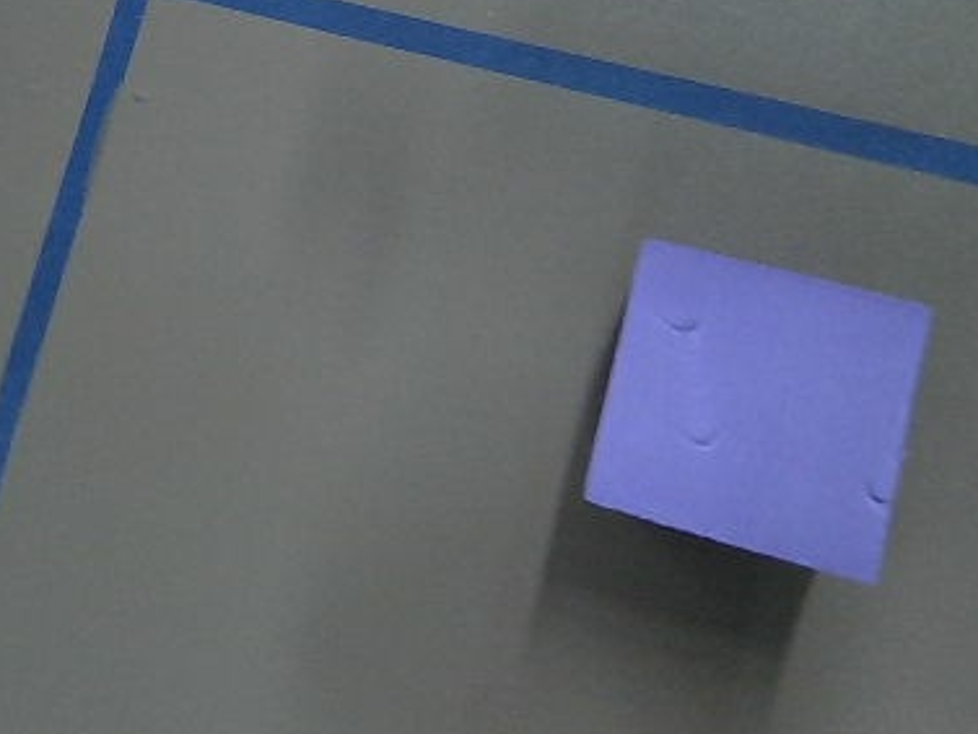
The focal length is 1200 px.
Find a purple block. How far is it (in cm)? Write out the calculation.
Pixel: (763, 382)
Endpoints: (613, 375), (903, 444)
Size in the image = √((903 − 613)² + (444 − 375)²) = 298 px
Actual size ≈ 6.1 cm
Depth = focal length × actual size ÷ size in the image = 1200 × 6.1 ÷ 298 = 24.6 cm
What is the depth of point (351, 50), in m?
0.353
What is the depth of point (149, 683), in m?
0.345
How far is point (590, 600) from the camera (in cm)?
31.9
